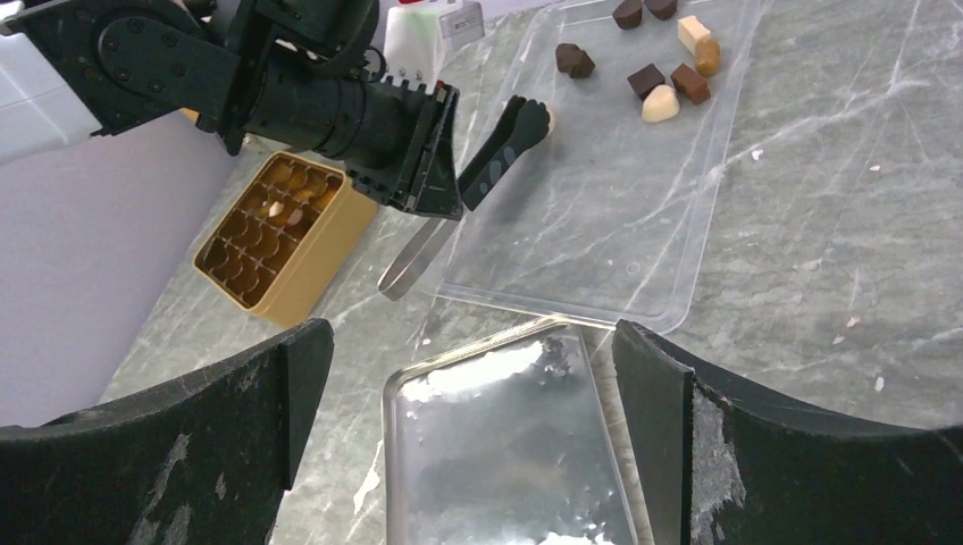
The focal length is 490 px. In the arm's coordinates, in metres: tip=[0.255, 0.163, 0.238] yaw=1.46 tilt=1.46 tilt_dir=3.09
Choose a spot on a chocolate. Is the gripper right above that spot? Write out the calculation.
Chocolate: at (691, 84)
Going straight down, the gripper lands at: (648, 469)
Offset right in the image ≈ 0.095 m
Offset up in the image ≈ 0.298 m
Image right, in the arm's axes = (cos(yaw), sin(yaw)) = (cos(1.46), sin(1.46)) = (0.111, 0.994)
Image up, in the arm's axes = (-sin(yaw), cos(yaw)) = (-0.994, 0.111)
Move = offset right · image right + offset up · image up = 0.095 · (0.111, 0.994) + 0.298 · (-0.994, 0.111) = (-0.286, 0.128) m
New position = tip + move = (0.255, 0.163) + (-0.286, 0.128) = (-0.031, 0.291) m
Length of the move = √((-0.286)² + 0.128²) = 0.313 m
Lined up (within 0.02 m)? 0.313 ≥ 0.02, so no
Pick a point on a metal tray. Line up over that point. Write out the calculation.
Metal tray: at (503, 470)
Going straight down, the gripper lands at: (648, 469)
Offset right in the image ≈ -0.103 m
Offset up in the image ≈ 0.009 m
Image right, in the arm's axes = (cos(yaw), sin(yaw)) = (cos(1.46), sin(1.46)) = (0.111, 0.994)
Image up, in the arm's axes = (-sin(yaw), cos(yaw)) = (-0.994, 0.111)
Move = offset right · image right + offset up · image up = -0.103 · (0.111, 0.994) + 0.009 · (-0.994, 0.111) = (-0.020, -0.101) m
New position = tip + move = (0.255, 0.163) + (-0.020, -0.101) = (0.235, 0.062) m
Length of the move = √((-0.020)² + (-0.101)²) = 0.103 m
Lined up already (within 0.02 m)? 0.103 ≥ 0.02, so no
